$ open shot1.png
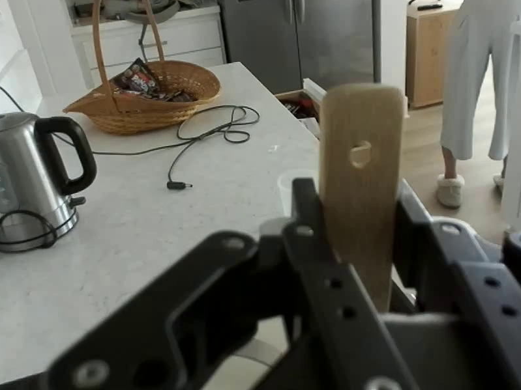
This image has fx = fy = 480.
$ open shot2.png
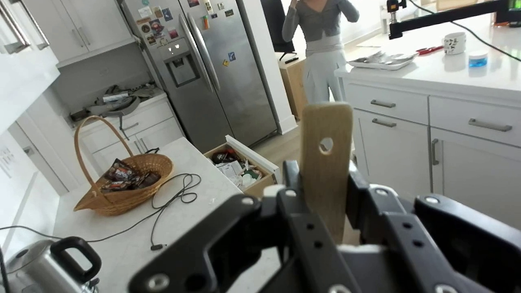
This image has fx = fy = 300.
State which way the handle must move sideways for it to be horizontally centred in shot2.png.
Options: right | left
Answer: right
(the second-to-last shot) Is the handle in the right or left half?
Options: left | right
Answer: left
